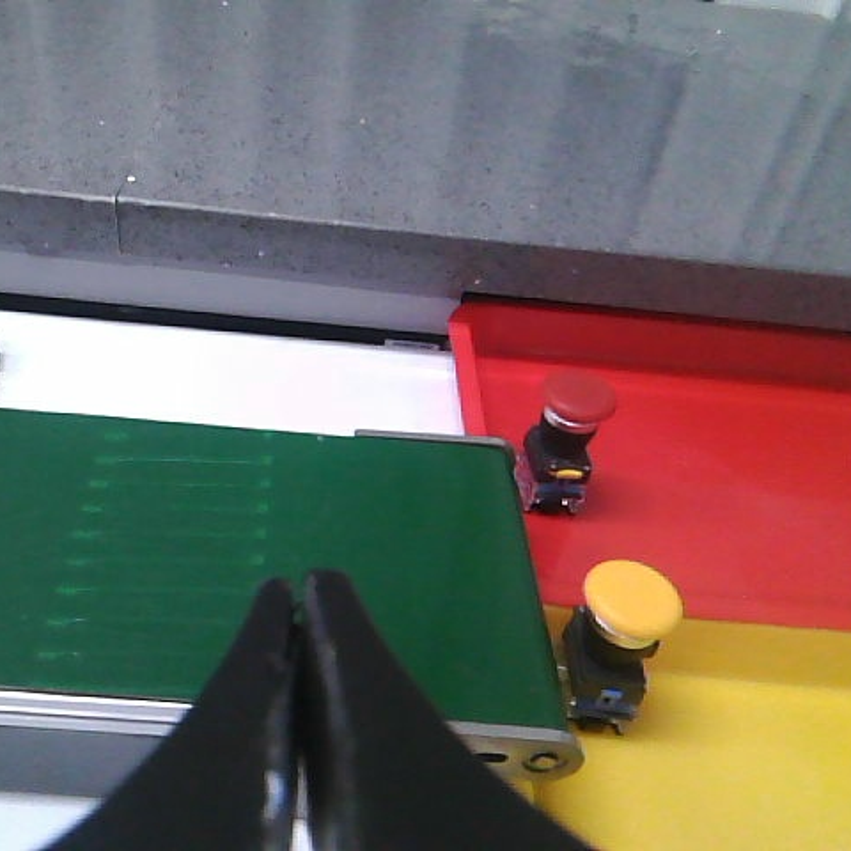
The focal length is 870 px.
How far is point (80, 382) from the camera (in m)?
0.550
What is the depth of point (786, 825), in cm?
35.9
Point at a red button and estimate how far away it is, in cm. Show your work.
Pixel: (580, 398)
Opposite edges: (546, 396), (614, 396)
Span in pixels = 614 - 546 = 68 px
Actual span ≈ 3.4 cm
Distance = focal length × actual span / span in pixels = 870 × 3.4 / 68 = 43.5 cm
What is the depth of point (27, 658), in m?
0.318
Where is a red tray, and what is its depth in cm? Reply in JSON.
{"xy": [731, 483], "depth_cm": 51.6}
